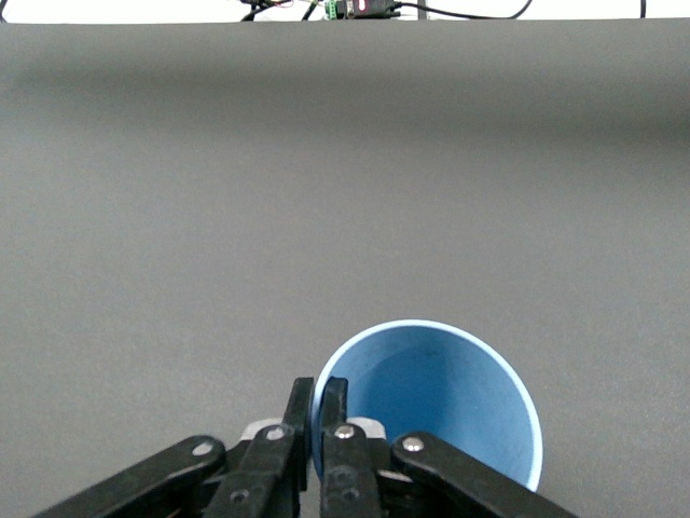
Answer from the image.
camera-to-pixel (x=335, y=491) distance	0.089 metres
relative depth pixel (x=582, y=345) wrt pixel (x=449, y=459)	0.159 metres
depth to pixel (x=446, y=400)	0.180 metres
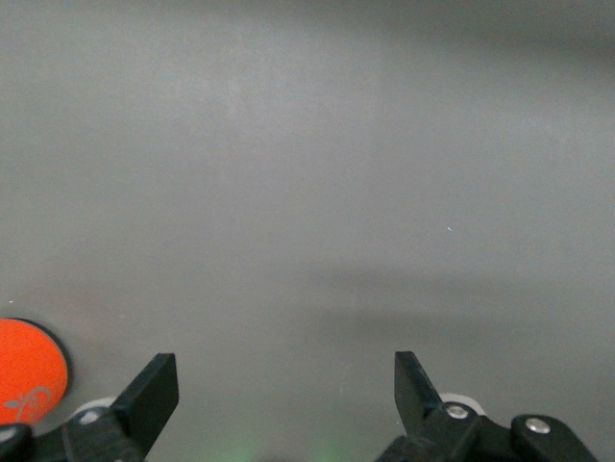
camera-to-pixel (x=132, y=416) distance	0.116 metres
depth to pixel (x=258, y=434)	0.658 metres
